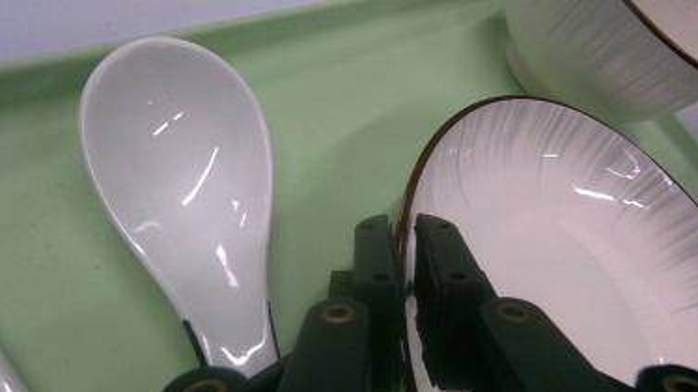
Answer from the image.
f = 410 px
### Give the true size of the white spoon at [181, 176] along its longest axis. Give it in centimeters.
Somewhere around 7.8 cm.

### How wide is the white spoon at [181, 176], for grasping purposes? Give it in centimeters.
I'd say 3.9 cm.

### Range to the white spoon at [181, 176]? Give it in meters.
0.100 m or so.

